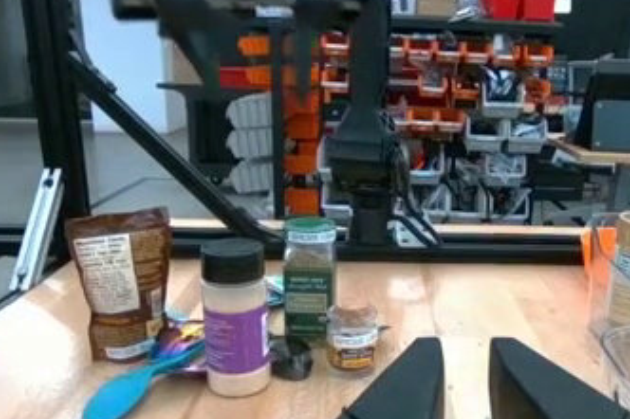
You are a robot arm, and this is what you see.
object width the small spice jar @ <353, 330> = 4.0 centimeters
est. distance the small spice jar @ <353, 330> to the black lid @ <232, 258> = 10.9 centimeters
